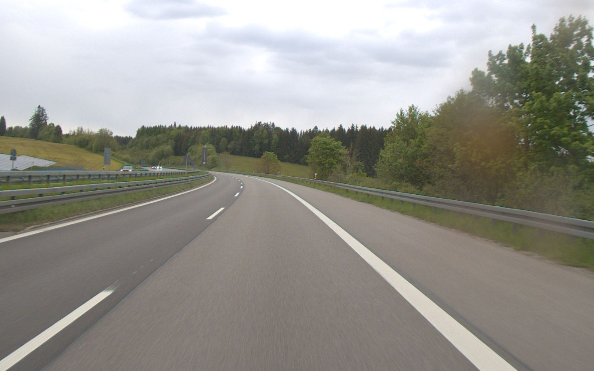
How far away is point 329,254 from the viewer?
1125cm

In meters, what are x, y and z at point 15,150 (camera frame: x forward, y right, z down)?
(64.32, -30.67, -3.61)

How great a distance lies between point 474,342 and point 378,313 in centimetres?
125

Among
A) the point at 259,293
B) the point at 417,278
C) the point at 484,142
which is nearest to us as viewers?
the point at 259,293

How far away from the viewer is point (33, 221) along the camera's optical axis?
1603 cm

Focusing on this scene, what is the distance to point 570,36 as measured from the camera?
30.1 m

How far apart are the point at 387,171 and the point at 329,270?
39092 millimetres

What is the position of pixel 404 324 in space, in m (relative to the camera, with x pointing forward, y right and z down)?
(6.07, 1.10, 1.35)

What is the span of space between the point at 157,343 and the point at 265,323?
45.9 inches

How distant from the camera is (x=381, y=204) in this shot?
91.1 ft

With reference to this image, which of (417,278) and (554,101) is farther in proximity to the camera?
(554,101)

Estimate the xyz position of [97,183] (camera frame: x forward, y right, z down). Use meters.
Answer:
(28.44, -9.60, -0.11)

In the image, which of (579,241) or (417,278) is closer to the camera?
(417,278)

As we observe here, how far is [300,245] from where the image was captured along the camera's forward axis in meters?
12.4

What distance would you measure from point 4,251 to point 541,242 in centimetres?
1069

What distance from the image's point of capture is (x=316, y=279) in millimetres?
8649

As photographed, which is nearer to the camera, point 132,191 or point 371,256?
point 371,256

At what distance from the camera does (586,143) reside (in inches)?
1120

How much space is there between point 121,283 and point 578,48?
30.1 metres

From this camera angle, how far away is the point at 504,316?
6560 mm

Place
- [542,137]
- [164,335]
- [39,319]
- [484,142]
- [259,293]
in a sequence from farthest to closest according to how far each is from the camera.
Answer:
[484,142] → [542,137] → [259,293] → [39,319] → [164,335]

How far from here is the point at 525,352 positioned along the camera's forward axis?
5.17 meters

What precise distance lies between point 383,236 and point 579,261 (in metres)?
4.89
